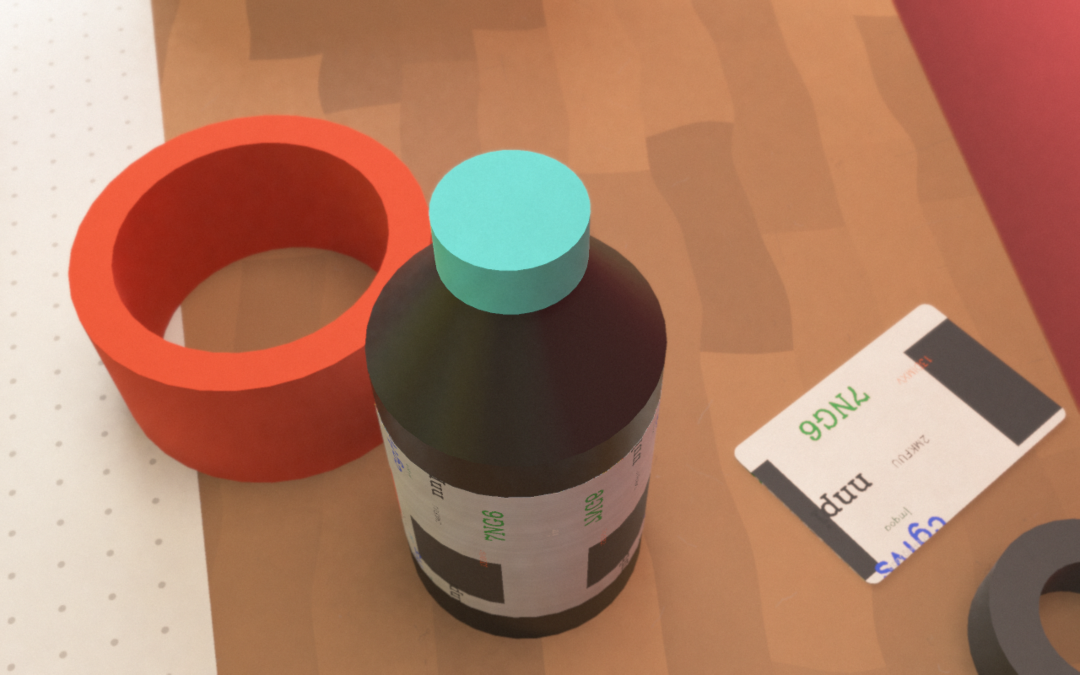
What's the z-distance of the card at pixel (x=899, y=440) from the camera in centimeters? No need to be exact. Digits only.
Answer: 34
Give me the range from the camera to the surface at (x=83, y=195). (Unit: centimeters) No need to be exact. Digits only.
Answer: 40
50 cm — is the bottle at pixel (x=518, y=399) closer than that to the camera?
Answer: yes
Give me the depth of the surface at (x=269, y=424). (Unit: centimeters) No need to be exact. Digits only.
Answer: 31
What's the distance to the surface at (x=386, y=653) from the camera position in centimeters? No need to be exact. Digits only.
Answer: 30
Please compare the surface at (x=202, y=240) and the surface at (x=196, y=119) and say which is nearer to the camera.
Answer: surface at (x=202, y=240)
How far are the card at pixel (x=899, y=440) and the bottle at pixel (x=518, y=399) from each other in centimeters? No need to be exact. Digits only.
Answer: 16
